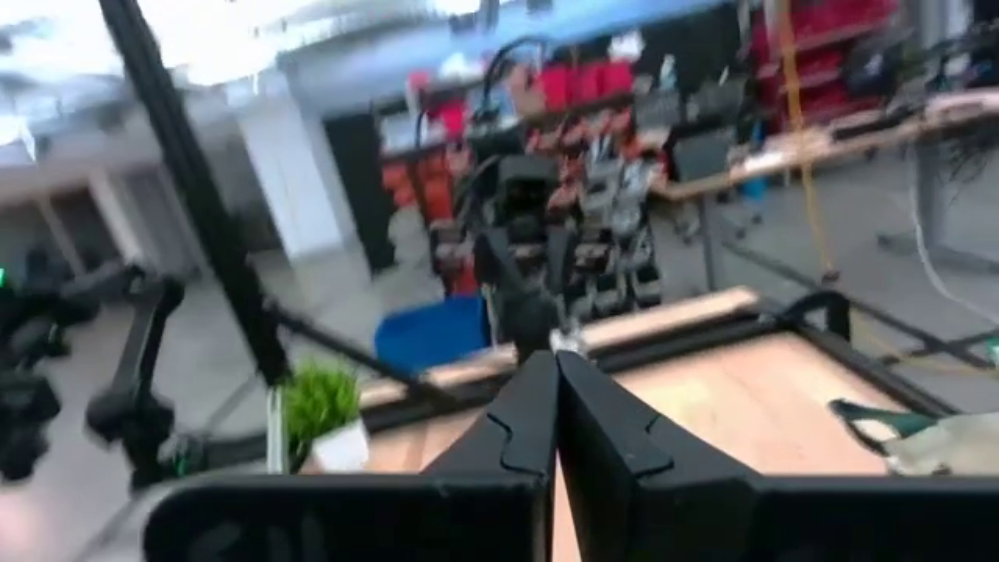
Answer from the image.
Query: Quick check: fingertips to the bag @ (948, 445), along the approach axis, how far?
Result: I'd say 15.2 cm.
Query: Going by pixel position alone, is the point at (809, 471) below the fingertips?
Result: Yes.
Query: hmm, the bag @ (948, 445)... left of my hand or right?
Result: I'd say right.
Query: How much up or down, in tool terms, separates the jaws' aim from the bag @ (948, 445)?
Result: Offset is 14.4 cm down.
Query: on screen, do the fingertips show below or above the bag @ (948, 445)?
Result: In the picture, the fingertips are above the bag @ (948, 445).
